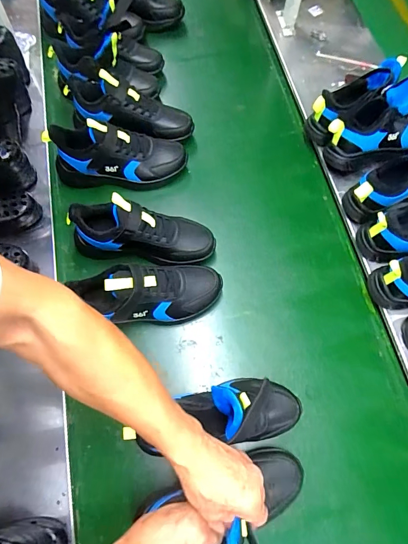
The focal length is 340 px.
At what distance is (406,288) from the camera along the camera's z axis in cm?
57.0

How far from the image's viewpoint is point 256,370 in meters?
0.61

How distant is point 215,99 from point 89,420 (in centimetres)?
79.5

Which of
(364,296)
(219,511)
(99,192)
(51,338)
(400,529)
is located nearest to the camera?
(51,338)

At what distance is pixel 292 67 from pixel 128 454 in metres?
0.93

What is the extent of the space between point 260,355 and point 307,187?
0.38m

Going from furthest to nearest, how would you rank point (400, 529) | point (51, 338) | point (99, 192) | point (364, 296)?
point (99, 192) → point (364, 296) → point (400, 529) → point (51, 338)

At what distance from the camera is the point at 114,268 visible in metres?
0.56

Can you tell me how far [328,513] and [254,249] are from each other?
1.494 feet

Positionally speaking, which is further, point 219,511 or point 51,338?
point 219,511

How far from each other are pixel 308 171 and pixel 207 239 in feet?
0.99

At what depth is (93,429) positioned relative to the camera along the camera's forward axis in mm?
558

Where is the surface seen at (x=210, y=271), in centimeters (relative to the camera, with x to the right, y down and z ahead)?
(1.2, 0.0, 62.3)

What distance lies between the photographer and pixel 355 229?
682mm

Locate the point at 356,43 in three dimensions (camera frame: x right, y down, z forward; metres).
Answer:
(0.358, -0.536, 0.842)

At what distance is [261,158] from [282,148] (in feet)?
0.17

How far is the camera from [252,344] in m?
0.62

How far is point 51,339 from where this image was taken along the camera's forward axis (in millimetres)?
291

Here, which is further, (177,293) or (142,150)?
(142,150)

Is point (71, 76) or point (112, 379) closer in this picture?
point (112, 379)

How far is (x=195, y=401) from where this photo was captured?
50.9 centimetres

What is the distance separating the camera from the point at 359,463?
1.785 ft

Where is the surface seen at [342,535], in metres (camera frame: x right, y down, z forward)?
(0.210, 0.402, 0.518)
